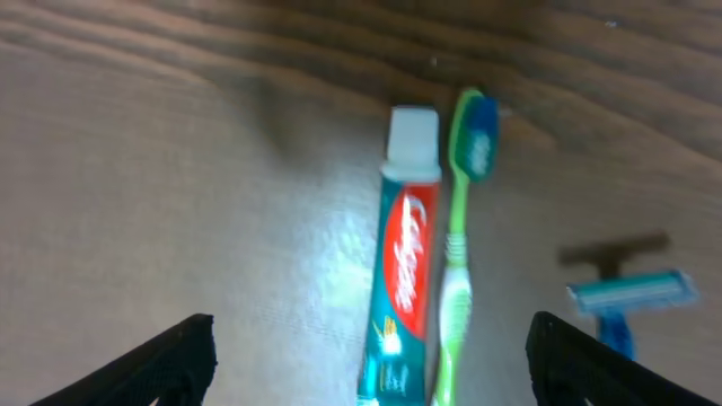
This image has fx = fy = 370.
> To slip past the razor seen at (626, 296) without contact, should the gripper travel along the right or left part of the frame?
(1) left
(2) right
1
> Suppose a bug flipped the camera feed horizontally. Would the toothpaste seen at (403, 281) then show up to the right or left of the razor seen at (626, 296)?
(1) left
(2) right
2
